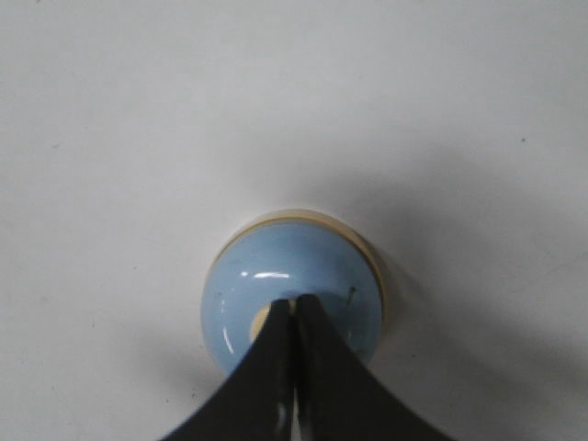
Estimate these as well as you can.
The spot at (497, 93) — depth in cm? 15.3 cm.
how far away is the spot at (531, 323) from the camera in this shot
In cm, please. 16.0 cm.
How far back from the lens is the spot at (564, 347) in cm? 16.0 cm.
Find out if the spot at (24, 47) is farther than 6.6 cm from the camera
True or false? True.
please estimate depth for the spot at (568, 210)
In cm, please. 15.5 cm.
How much distance separates the camera from the spot at (466, 164) in cm? 15.6 cm.
What distance is the spot at (406, 118) from the camera at in cm? 15.6 cm.
